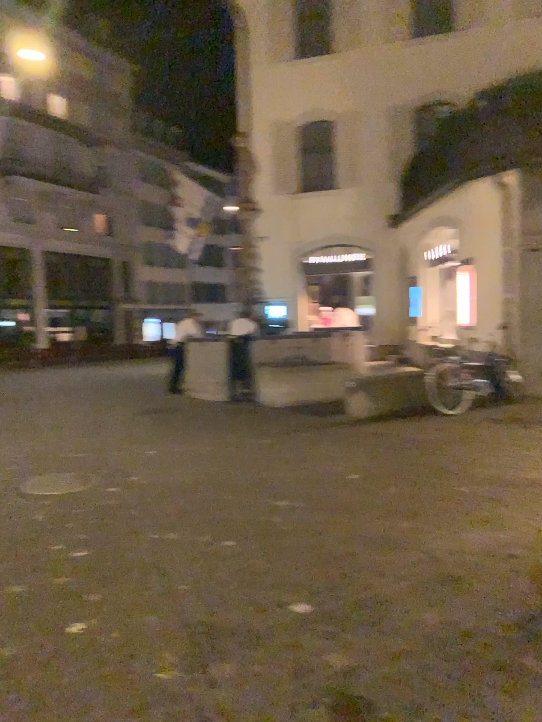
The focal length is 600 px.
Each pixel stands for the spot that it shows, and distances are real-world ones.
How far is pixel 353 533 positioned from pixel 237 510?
1.01 m

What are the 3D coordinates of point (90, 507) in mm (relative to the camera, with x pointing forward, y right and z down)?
(4902, -1466, 1264)

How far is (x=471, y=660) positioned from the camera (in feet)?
8.47

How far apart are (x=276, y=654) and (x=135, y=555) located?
1495mm

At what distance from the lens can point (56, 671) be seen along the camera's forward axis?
105 inches

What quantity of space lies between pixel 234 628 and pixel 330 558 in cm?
90

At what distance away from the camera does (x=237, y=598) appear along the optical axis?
3.27 m

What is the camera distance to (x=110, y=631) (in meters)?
2.99

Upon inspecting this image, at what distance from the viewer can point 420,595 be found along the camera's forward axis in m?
3.16

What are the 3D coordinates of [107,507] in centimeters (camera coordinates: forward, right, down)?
(488, -132, 126)

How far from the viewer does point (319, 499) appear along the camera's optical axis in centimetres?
470

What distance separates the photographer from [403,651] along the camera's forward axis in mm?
2684

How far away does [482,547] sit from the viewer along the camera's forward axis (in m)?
3.66

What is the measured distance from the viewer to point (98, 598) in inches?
132

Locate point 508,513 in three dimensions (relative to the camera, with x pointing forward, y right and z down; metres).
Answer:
(4.11, 1.63, 1.10)
